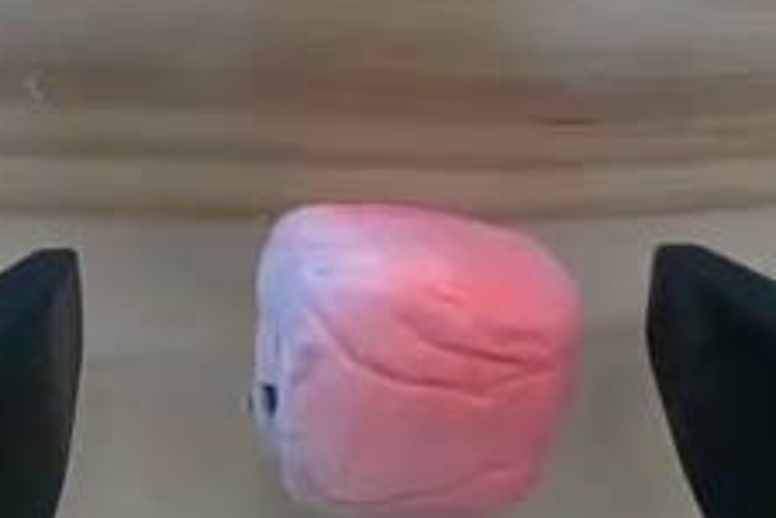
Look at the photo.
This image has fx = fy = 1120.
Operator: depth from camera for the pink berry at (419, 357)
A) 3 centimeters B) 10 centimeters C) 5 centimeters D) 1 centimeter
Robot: B
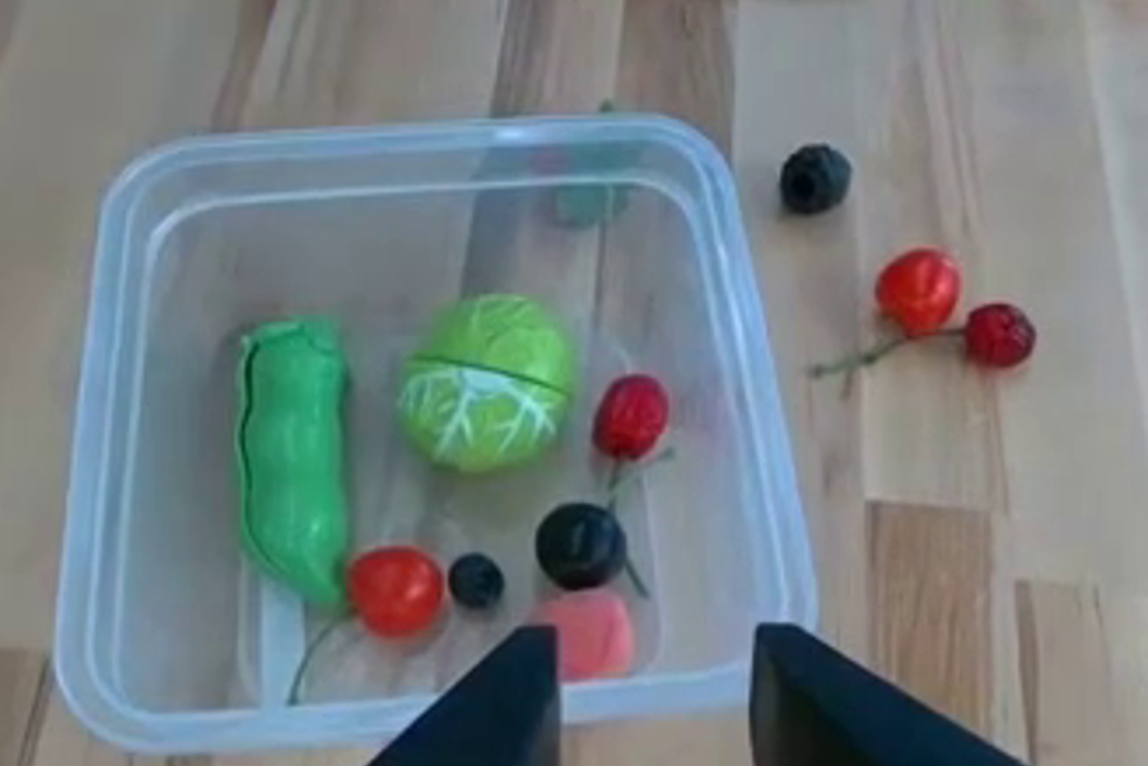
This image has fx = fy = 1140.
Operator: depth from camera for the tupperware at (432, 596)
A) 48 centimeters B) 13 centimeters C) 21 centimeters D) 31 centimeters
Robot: D
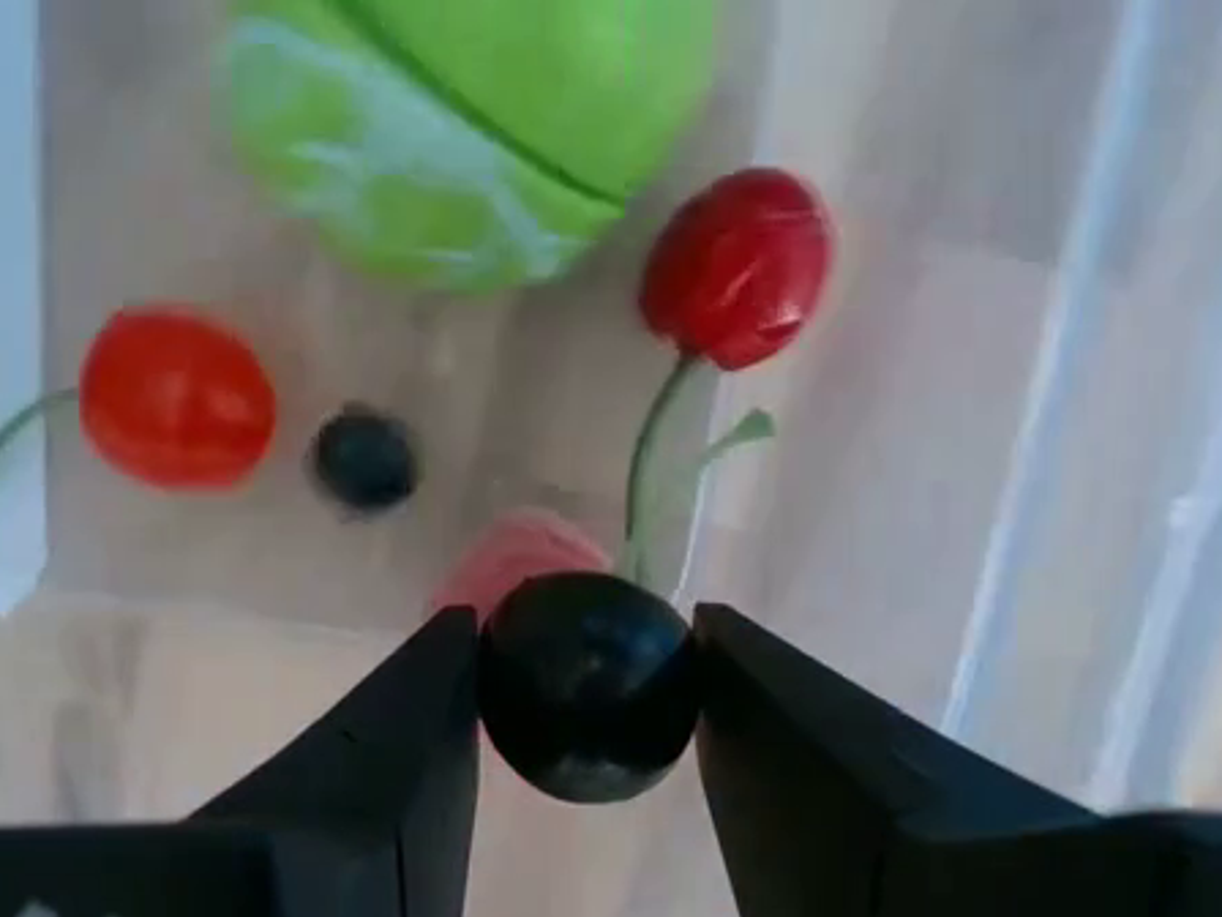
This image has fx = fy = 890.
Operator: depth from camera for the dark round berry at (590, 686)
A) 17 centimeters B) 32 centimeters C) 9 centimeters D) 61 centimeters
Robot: C
